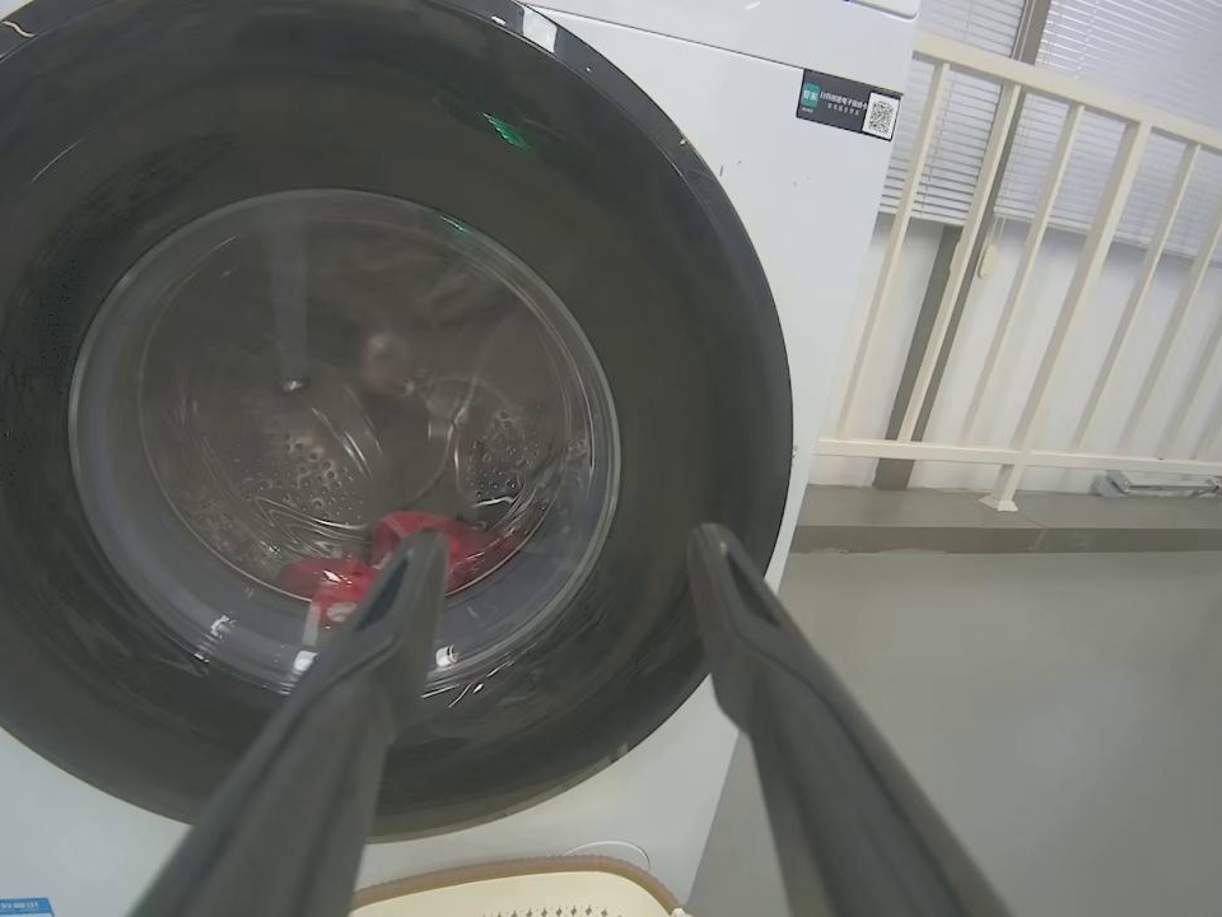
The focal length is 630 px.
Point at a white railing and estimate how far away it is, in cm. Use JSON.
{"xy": [1162, 371], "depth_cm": 157.8}
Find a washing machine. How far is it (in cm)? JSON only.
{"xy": [246, 371], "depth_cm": 37.6}
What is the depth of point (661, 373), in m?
0.337
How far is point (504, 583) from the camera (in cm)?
43.0
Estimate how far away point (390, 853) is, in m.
0.450
